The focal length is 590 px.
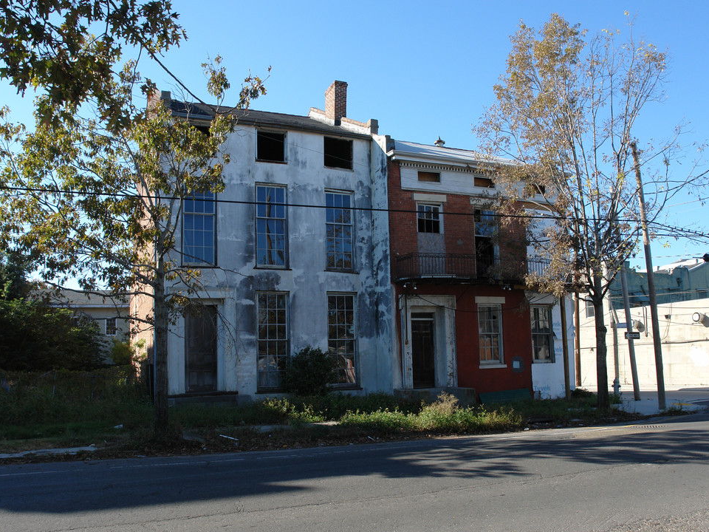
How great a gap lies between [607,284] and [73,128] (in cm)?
1455

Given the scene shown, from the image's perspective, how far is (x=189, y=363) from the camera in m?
17.7

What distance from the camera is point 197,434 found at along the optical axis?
13020 mm

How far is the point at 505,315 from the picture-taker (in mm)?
21484

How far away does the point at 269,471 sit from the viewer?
8757 millimetres

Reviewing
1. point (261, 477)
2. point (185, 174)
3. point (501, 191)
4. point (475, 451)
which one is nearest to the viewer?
point (261, 477)

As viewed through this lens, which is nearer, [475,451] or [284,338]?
[475,451]

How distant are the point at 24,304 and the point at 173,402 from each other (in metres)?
13.0

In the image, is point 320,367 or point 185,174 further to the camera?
point 320,367

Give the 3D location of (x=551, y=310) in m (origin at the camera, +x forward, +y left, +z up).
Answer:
(22.61, -7.61, -1.73)

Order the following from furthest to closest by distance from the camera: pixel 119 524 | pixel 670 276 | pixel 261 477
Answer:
1. pixel 670 276
2. pixel 261 477
3. pixel 119 524

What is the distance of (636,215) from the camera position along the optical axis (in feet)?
57.1

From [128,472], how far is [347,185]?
1334 centimetres

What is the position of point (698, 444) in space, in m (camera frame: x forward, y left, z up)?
(10.54, -6.20, -3.22)

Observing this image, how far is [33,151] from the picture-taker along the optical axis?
12.0m

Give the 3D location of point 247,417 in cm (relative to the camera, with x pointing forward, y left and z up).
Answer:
(1516, 276, -392)

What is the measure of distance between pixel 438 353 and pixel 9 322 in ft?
57.4

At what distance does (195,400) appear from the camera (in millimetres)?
16964

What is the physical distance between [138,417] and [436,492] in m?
9.49

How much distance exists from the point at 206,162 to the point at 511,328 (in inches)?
529

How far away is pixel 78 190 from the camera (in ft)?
39.8

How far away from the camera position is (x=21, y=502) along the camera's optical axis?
22.8ft
